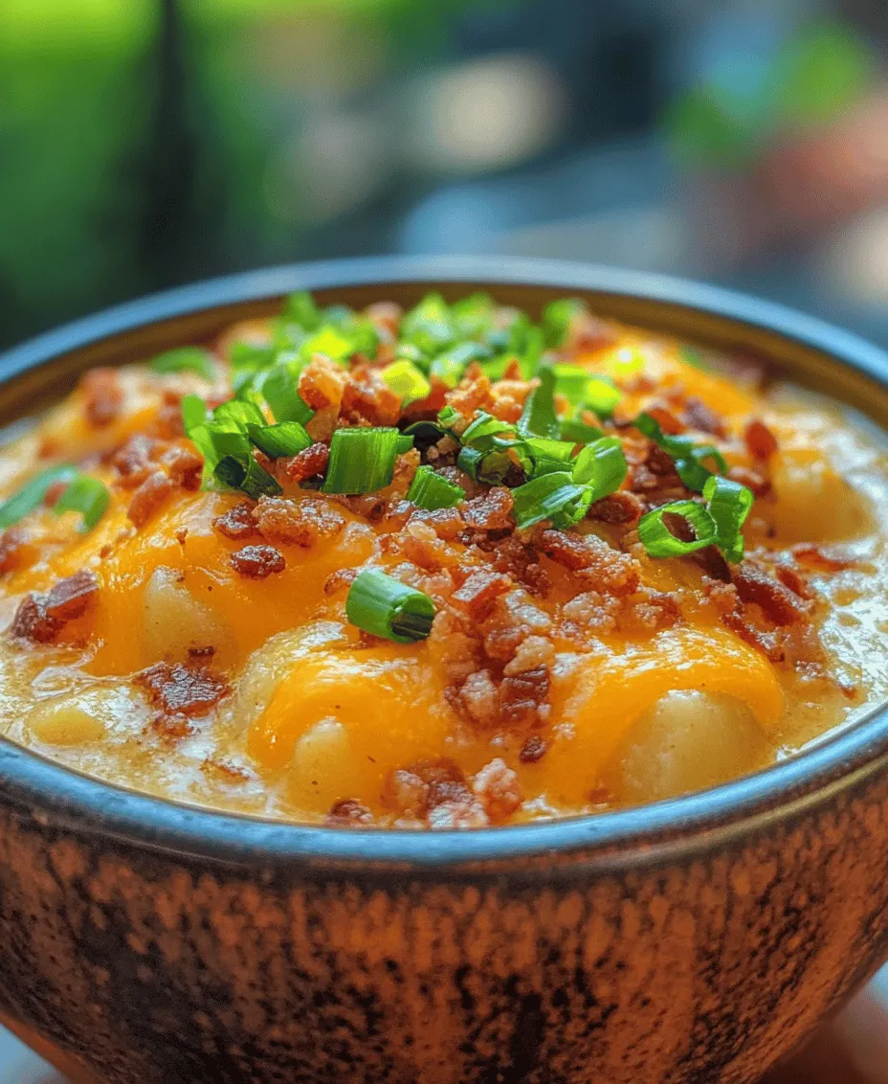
**Question:** how long is the chopped green onion located at (388, 608) actually, not in the image
**Answer:** My estimate is 0.012 m.

**Question:** How much jaw opening does the chopped green onion located at (388, 608) require?
**Answer:** Just about 0.008 m.

**Question:** Please report the distance between the lens and the chopped green onion located at (388, 608).
**Answer:** 0.257 m.

